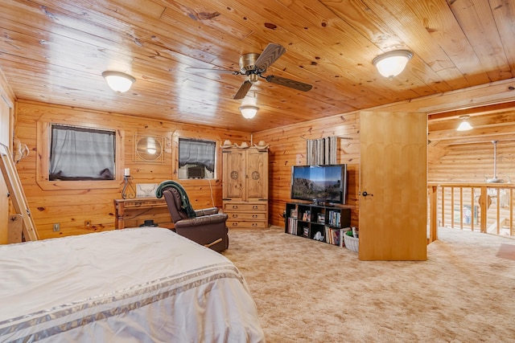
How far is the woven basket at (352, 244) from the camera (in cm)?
393.9
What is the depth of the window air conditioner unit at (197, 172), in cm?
561.7
